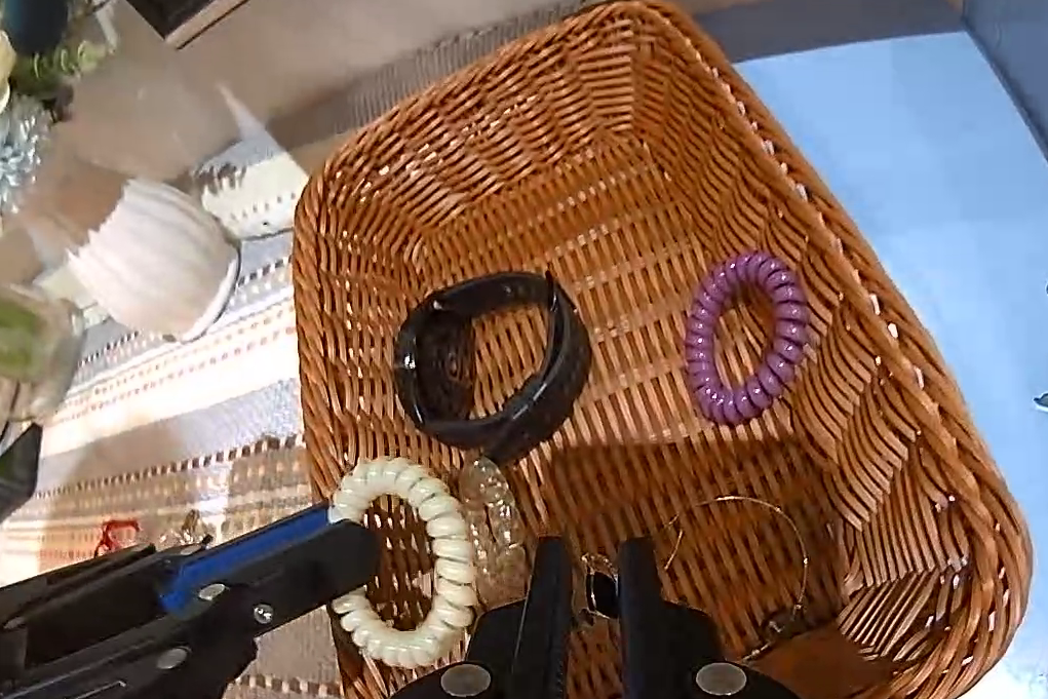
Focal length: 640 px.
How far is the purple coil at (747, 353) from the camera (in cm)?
21.0
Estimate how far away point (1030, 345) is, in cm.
19.8
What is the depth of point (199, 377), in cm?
35.3
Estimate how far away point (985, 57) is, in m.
0.250
